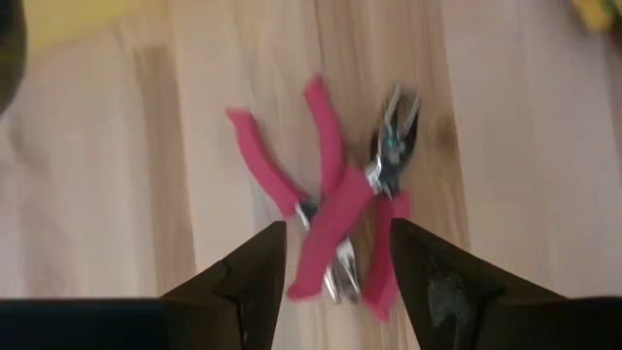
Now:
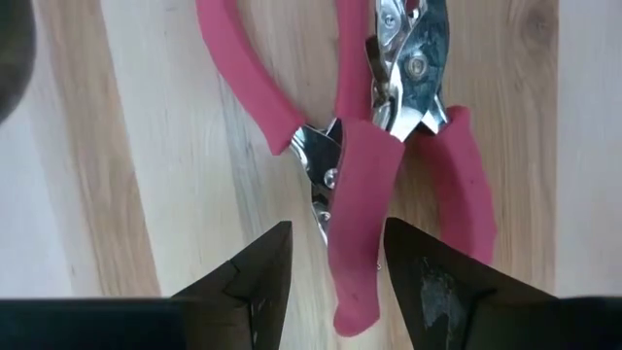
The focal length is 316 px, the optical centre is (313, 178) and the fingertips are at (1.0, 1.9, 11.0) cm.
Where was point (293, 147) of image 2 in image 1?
[296, 212]
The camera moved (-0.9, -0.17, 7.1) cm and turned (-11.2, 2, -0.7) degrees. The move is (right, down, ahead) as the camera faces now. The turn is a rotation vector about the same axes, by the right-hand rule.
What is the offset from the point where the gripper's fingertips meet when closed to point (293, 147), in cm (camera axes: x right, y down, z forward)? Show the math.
Same point in image 1: (296, 212)
Lens distortion: small
With the camera's turn undone = (296, 212) rotated by (11.2, -2, 0.7) degrees = (285, 150)
Parallax in x = 285 - 293 = -8 px, too small to triangulate
Depth by eye ≈ 12.1 cm
Right of the camera = (x - centre x) · depth / focal length = (293 - 313) · 12.1 / 316 = -0.8 cm
Down from the camera = (y - centre y) · depth / focal length = (147 - 178) · 12.1 / 316 = -1.2 cm
From the fingertips = (right, down, depth) - fingertips = (-0.8, -1.2, 12.1) - (1.0, 1.9, 11.0) = (-1.8, -3.1, 1.1) cm
Would the fingertips close on that exact spot? no
